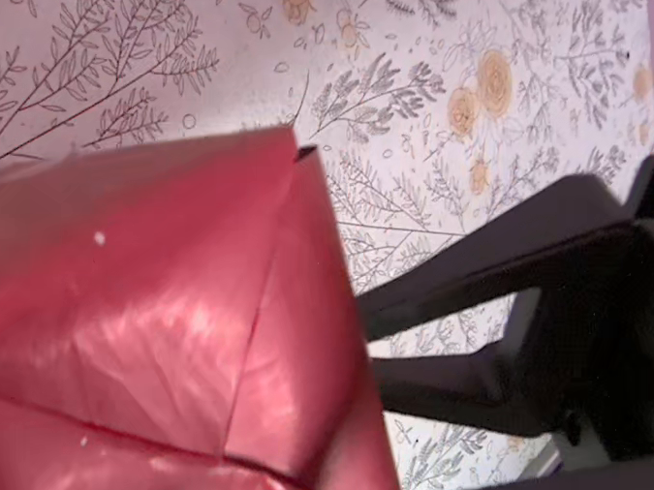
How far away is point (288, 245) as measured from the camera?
118mm

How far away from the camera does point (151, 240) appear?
0.328 ft

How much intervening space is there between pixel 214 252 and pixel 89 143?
146 millimetres

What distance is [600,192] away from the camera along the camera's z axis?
158 mm

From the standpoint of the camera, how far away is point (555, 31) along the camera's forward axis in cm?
50.4

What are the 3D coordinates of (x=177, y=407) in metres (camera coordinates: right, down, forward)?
(-0.025, 0.025, 0.103)

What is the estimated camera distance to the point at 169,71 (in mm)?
256

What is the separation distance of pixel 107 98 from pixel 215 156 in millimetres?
141

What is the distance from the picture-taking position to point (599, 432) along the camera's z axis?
0.173 meters

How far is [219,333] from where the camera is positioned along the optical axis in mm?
108

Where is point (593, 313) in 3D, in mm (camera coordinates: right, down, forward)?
(56, 15, 165)

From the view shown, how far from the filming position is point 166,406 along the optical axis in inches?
4.00

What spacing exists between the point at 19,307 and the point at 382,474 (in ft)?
0.289

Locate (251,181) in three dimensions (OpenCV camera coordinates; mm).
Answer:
(-14, -10, 113)

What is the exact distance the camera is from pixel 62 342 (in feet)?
0.288
